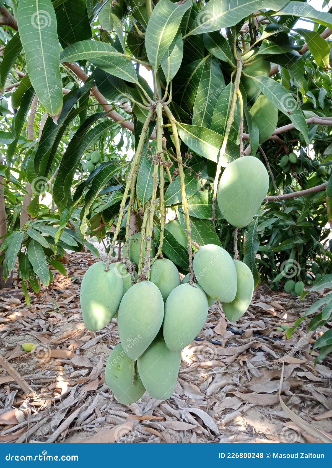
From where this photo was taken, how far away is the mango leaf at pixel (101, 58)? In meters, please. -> 0.692 m
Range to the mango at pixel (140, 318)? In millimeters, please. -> 607 mm
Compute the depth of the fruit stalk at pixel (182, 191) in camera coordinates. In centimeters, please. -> 63.5 cm
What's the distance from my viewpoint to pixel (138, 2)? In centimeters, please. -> 76.7 cm
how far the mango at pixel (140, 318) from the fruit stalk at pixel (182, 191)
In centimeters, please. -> 19.0 cm
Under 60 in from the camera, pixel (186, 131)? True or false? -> true
